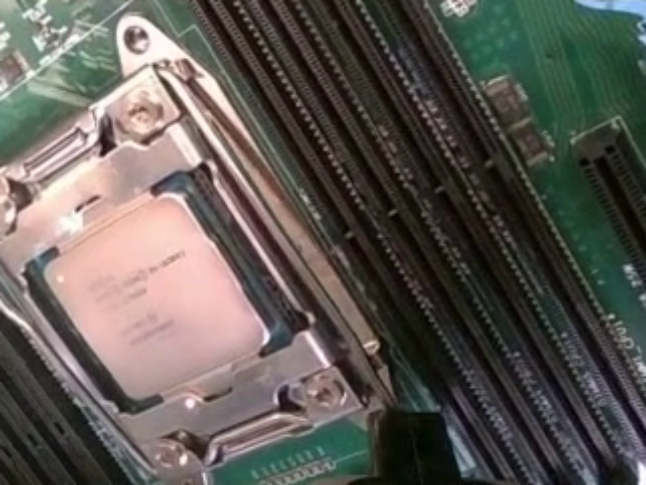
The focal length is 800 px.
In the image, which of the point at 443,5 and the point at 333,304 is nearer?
the point at 443,5

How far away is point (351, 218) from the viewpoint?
0.492 feet

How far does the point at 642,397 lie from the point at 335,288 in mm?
63

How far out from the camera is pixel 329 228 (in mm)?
155

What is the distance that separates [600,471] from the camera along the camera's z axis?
15.8cm

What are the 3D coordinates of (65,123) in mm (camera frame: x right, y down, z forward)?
(-54, -25, 166)

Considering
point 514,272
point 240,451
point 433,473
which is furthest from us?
point 240,451

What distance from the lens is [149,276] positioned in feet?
0.547

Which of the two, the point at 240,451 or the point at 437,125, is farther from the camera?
the point at 240,451

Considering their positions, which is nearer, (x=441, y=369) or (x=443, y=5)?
(x=443, y=5)

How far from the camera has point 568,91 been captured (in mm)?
135

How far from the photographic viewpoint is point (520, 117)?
0.455ft

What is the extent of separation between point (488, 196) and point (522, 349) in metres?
0.031

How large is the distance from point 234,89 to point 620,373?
0.301ft

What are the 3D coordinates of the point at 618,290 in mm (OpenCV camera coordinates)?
(55, 9, 146)

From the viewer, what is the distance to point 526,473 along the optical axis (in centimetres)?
16.4

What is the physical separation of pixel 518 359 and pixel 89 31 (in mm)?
107

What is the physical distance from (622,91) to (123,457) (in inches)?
5.78

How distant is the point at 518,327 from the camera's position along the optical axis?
151 millimetres

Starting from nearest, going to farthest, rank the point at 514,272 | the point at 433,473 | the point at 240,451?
the point at 433,473 → the point at 514,272 → the point at 240,451

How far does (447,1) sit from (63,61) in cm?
8.0

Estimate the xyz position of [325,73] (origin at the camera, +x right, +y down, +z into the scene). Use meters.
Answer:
(0.000, -0.030, 0.141)

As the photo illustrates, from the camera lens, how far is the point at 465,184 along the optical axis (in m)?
0.144
